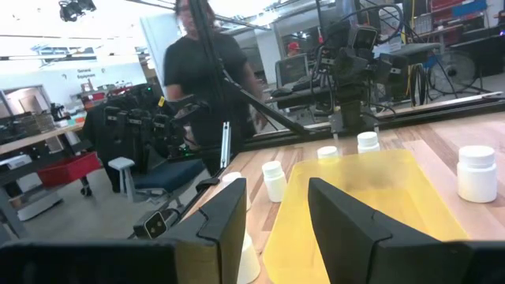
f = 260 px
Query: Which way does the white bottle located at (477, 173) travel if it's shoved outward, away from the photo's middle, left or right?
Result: right
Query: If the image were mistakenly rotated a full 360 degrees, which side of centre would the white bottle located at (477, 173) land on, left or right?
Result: right
